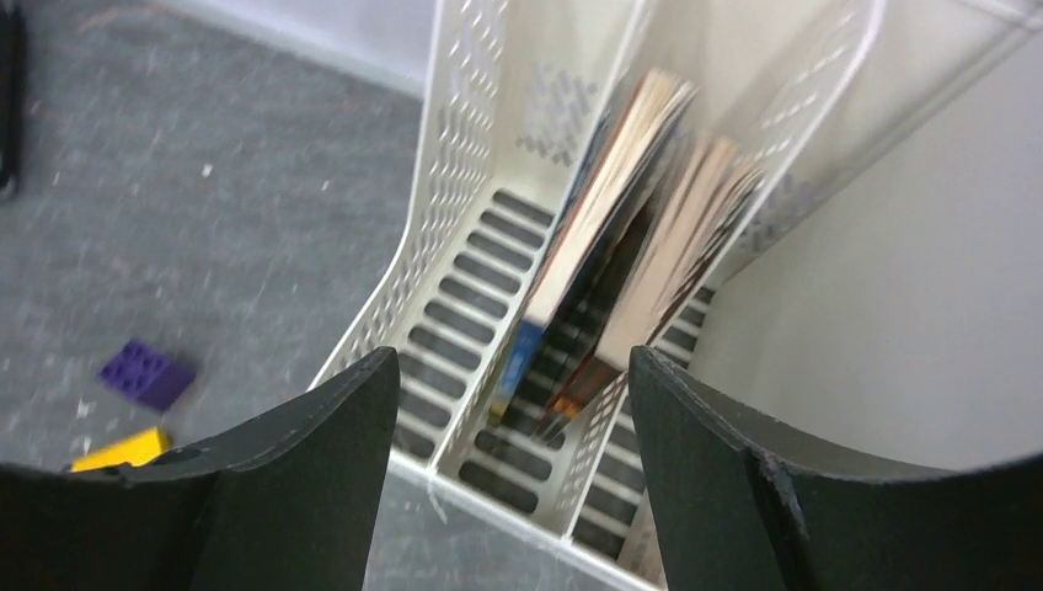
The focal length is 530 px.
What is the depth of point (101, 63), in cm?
47.3
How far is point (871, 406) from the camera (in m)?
0.201
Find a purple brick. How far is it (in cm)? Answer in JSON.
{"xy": [139, 374], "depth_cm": 33.2}
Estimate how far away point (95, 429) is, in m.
0.351
